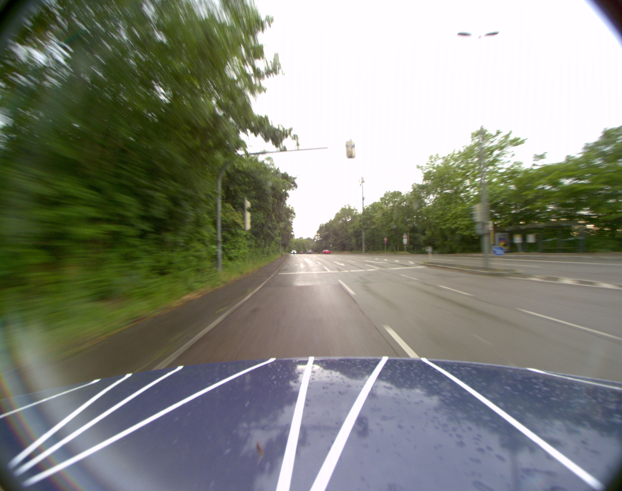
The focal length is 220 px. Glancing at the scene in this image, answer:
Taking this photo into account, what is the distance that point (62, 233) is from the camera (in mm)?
4158

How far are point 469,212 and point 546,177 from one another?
7234mm

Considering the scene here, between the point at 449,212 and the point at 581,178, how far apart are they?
588 inches

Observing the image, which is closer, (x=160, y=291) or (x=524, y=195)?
(x=160, y=291)

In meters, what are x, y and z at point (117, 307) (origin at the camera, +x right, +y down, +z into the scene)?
(-4.33, 1.32, 4.86)

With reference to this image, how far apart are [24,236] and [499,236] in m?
31.6

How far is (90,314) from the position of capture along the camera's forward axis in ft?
12.3

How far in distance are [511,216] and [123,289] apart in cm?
3040

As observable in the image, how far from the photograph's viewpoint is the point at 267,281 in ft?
33.9

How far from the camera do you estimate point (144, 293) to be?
18.6 ft

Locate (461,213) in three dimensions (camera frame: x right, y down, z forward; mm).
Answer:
(18448, -4302, 27063)

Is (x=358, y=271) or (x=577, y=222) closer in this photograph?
(x=358, y=271)

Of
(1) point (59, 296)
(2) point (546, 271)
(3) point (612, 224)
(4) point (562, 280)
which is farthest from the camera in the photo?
(3) point (612, 224)

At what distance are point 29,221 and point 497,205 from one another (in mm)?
31099

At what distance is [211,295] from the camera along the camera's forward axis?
23.7 feet

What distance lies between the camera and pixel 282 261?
2383 centimetres

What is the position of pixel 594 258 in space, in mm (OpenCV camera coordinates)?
(17893, 642, 13828)

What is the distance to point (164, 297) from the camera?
585 centimetres

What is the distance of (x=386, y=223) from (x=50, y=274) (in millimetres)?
40736

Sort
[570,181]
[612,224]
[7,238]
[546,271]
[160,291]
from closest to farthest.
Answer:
[7,238] → [160,291] → [546,271] → [612,224] → [570,181]

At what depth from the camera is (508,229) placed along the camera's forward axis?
23.5 metres

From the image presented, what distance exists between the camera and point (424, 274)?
32.2ft

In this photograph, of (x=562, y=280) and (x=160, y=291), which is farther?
(x=562, y=280)
